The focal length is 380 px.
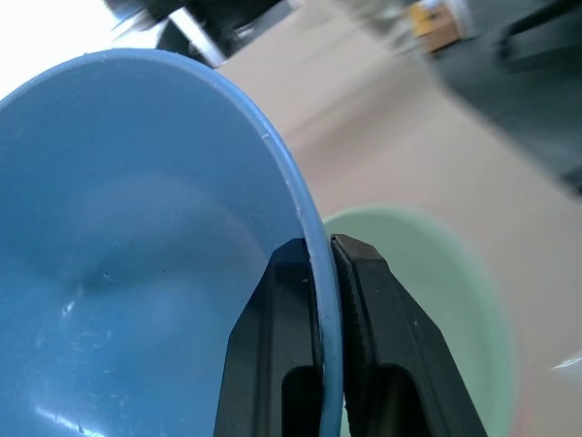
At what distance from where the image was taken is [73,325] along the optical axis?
0.140m

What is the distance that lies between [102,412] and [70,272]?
0.051 m

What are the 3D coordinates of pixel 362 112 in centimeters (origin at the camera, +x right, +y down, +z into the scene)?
(6.7, -10.0, 36.0)

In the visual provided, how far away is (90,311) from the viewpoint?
140mm

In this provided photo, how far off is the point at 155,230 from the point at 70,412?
2.76 inches

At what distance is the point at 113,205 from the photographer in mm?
134

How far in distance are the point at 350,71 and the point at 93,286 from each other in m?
0.354

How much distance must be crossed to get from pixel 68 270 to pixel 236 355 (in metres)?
0.108

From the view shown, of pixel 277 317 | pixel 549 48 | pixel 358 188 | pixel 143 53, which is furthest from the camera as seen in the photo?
pixel 549 48

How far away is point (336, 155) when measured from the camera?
346mm

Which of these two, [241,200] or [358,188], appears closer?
[241,200]

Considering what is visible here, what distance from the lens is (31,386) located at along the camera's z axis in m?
0.133

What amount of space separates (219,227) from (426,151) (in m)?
0.222

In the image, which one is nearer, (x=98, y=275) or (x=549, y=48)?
(x=98, y=275)

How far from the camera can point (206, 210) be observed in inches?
4.72

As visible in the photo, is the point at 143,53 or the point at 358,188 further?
the point at 358,188

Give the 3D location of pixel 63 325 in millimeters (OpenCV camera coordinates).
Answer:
(-84, 40, 140)

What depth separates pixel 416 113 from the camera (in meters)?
0.322

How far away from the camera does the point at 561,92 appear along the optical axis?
2.930ft

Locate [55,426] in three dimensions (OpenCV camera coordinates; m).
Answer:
(-0.081, 0.072, 0.129)

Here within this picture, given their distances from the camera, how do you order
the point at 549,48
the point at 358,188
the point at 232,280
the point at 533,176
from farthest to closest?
the point at 549,48, the point at 358,188, the point at 533,176, the point at 232,280

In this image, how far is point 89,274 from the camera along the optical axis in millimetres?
140

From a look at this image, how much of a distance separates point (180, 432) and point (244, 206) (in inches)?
2.99
